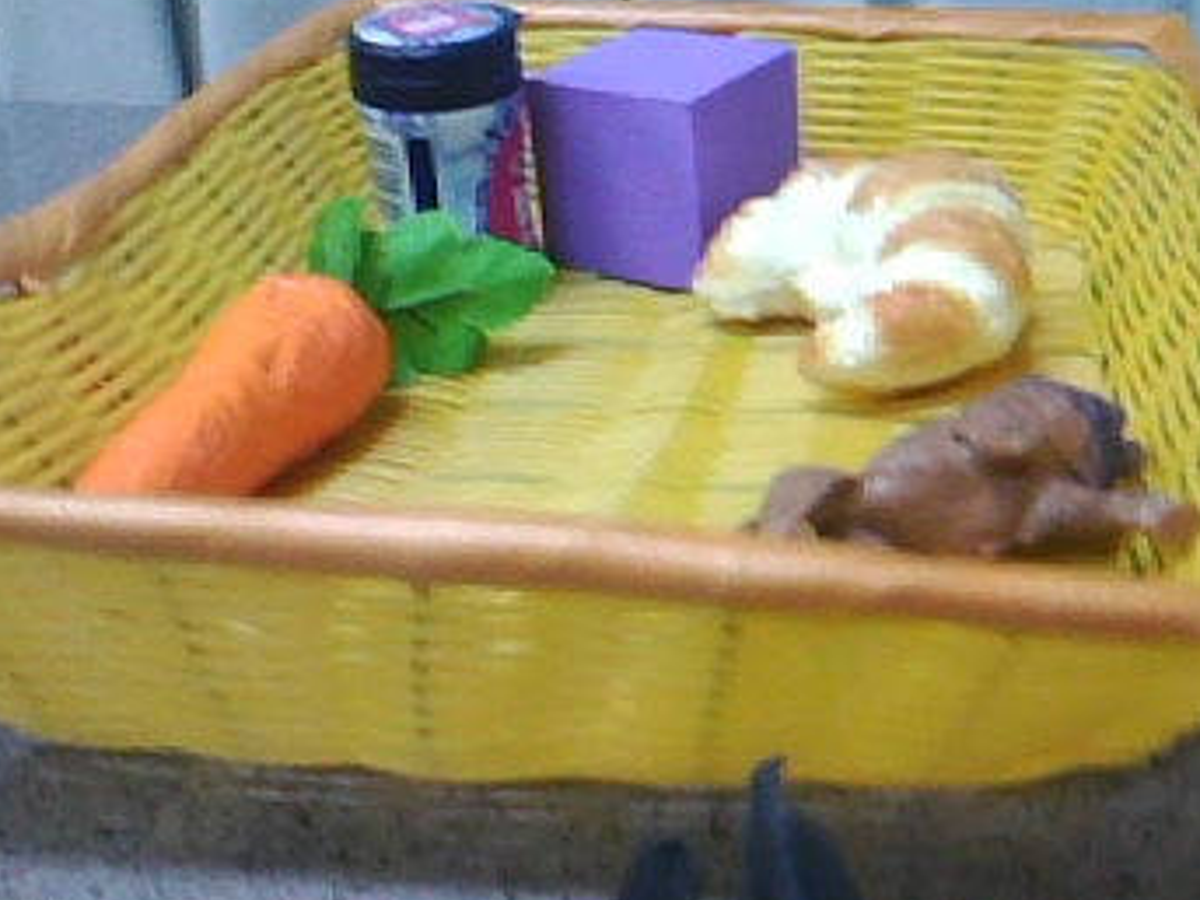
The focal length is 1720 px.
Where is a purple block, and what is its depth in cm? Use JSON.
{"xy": [662, 127], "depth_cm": 49.6}
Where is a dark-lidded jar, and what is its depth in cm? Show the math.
Position in the image: (439, 78)
Edges: (431, 3), (449, 212)
Apparent span = √((449 − 431)² + (212 − 3)²) = 210 px
Physical span ≈ 6.0 cm
Distance from the camera = focal length × physical span ÷ apparent span = 1720 × 6.0 ÷ 210 = 49.1 cm
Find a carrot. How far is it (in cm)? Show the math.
Position in the image: (299, 355)
Edges: (189, 361), (293, 465)
Apparent span = √((293 − 189)² + (465 − 361)²) = 147 px
Physical span ≈ 3.2 cm
Distance from the camera = focal length × physical span ÷ apparent span = 1720 × 3.2 ÷ 147 = 37.4 cm
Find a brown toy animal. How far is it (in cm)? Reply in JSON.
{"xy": [1037, 464], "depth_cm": 34.3}
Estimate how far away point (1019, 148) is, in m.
0.58
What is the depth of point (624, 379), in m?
0.47
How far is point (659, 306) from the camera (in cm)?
51.5
